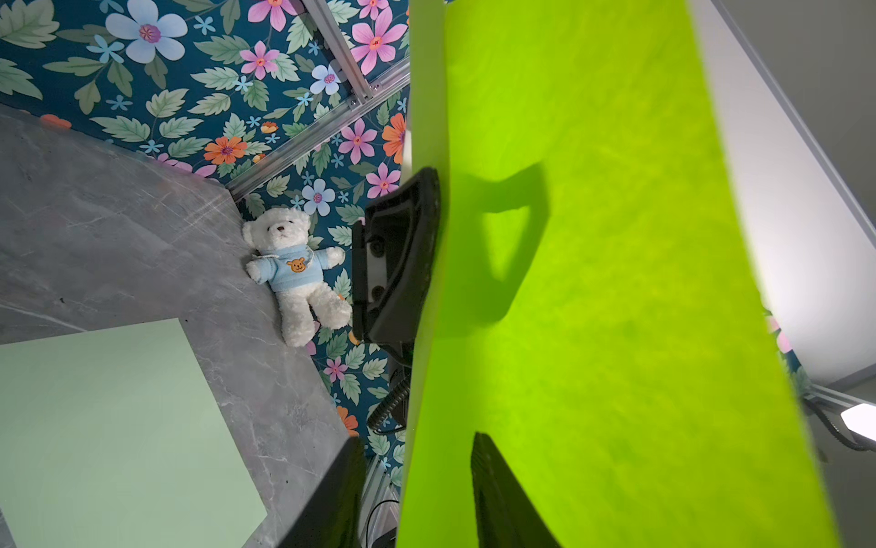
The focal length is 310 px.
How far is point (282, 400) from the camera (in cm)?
58.3
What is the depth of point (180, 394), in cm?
41.6
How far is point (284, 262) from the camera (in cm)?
69.7
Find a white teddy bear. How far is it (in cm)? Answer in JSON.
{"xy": [290, 265], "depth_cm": 69.9}
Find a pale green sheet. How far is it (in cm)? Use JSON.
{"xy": [123, 469], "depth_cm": 32.3}
